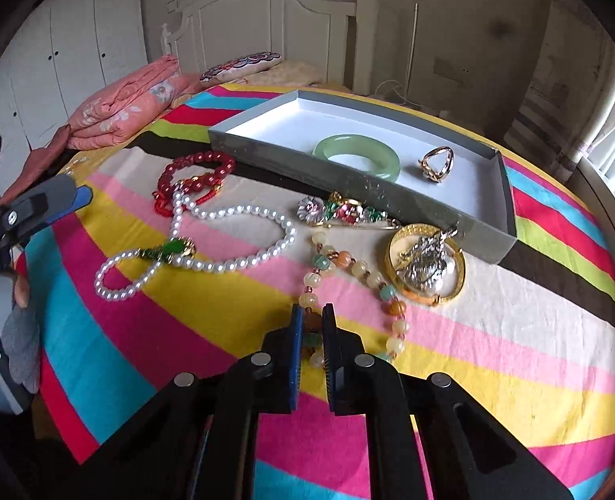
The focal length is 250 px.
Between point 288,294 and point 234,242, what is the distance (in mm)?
56

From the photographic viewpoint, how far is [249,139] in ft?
0.643

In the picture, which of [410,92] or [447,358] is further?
[410,92]

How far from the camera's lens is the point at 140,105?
737 millimetres

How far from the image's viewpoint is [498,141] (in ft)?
2.427

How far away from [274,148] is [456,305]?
0.585 ft

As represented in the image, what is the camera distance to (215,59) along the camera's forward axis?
42.95 inches

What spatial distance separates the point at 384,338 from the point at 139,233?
20.1cm

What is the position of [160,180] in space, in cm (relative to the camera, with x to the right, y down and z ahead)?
(-14.3, -6.7, 20.3)

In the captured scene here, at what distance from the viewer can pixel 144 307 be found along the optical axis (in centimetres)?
13.2

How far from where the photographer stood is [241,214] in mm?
183

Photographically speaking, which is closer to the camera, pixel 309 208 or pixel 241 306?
pixel 241 306

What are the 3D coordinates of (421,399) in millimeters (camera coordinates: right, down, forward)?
(36, 48, 62)

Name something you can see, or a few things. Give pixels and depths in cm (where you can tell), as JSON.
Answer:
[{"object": "flower brooch", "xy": [338, 210], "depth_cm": 16.9}, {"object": "bedspread", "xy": [490, 348], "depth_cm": 11.1}, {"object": "folded pink quilt", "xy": [123, 105]}, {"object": "dark red bead bracelet", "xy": [199, 172]}, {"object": "gold ring", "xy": [436, 163]}, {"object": "green jade bangle", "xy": [356, 150]}]

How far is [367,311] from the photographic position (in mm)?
132

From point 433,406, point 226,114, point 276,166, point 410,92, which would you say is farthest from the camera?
point 410,92

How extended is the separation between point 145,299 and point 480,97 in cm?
117.0

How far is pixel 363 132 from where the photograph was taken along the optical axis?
0.270 metres
